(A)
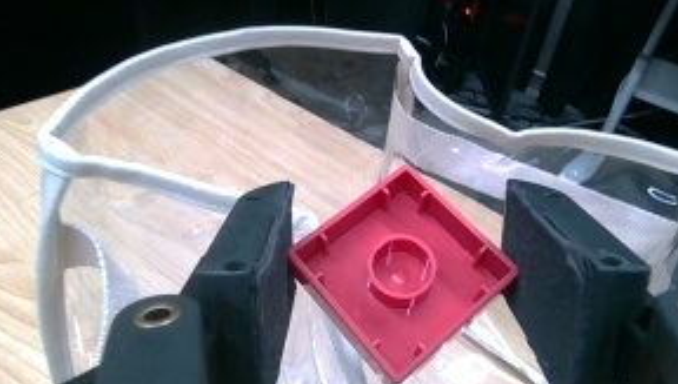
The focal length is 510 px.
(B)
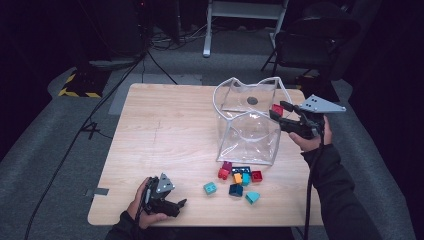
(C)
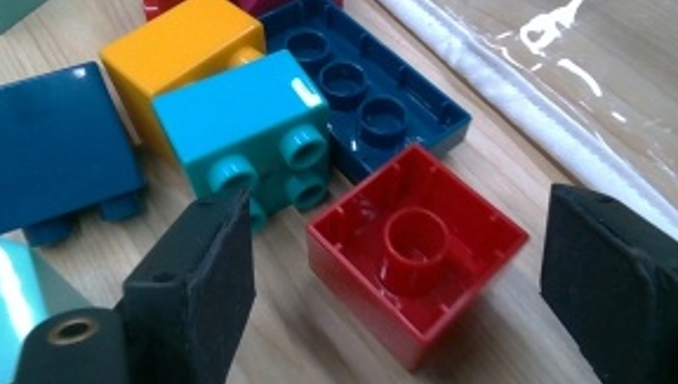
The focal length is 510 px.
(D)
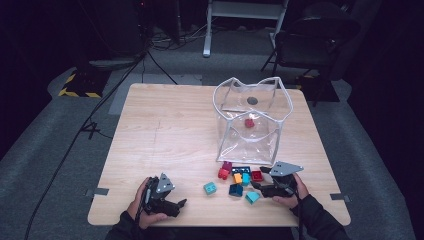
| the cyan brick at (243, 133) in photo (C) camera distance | 0.101 meters |
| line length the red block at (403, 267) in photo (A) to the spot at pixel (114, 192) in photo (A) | 0.139 meters |
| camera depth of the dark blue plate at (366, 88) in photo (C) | 0.133 meters |
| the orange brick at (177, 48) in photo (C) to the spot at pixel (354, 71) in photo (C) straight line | 0.046 meters |
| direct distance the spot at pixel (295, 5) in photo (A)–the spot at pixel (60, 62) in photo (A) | 0.690 meters |
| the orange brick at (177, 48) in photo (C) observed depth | 0.114 meters |
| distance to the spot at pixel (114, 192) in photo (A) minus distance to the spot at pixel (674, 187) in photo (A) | -0.038 meters |
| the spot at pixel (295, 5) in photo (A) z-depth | 1.605 meters |
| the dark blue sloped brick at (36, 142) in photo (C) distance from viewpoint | 0.109 meters |
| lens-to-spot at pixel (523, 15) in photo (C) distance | 0.169 meters |
